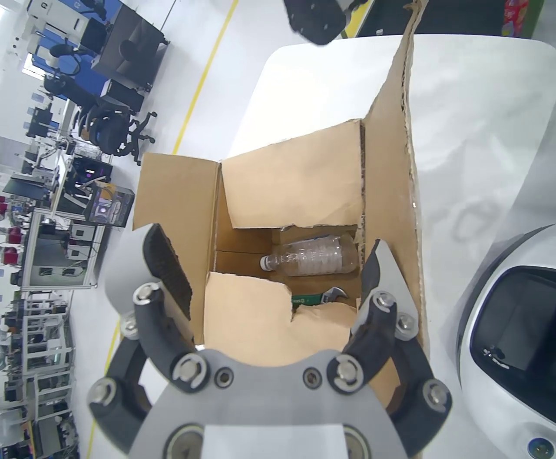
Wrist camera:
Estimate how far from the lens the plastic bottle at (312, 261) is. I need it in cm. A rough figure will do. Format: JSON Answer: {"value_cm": 36}
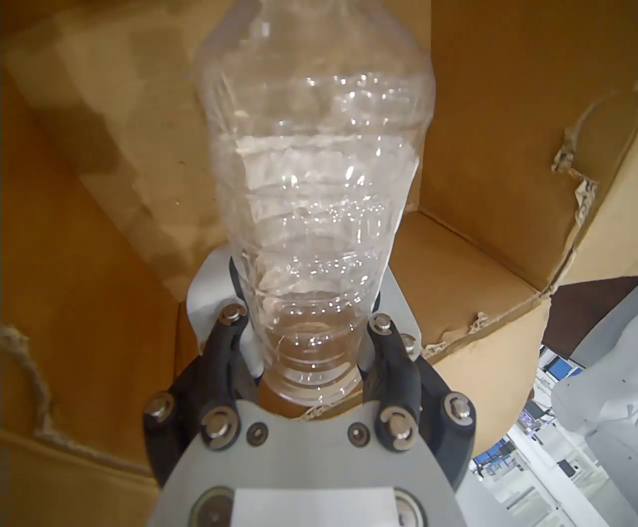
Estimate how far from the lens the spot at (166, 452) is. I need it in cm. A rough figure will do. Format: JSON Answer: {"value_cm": 6}
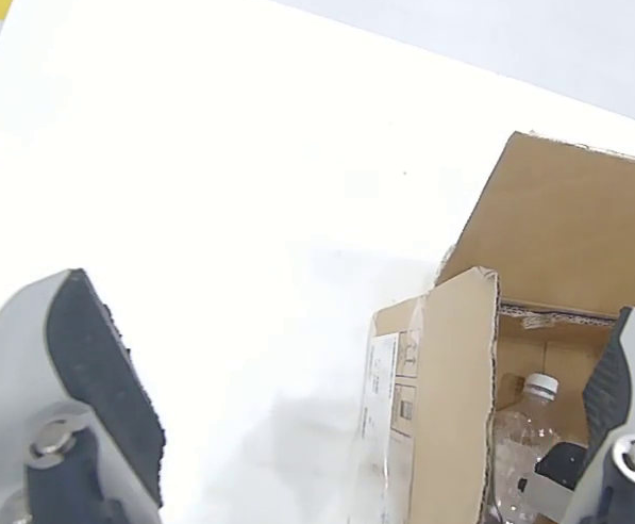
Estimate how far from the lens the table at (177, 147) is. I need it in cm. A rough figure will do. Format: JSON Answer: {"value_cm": 49}
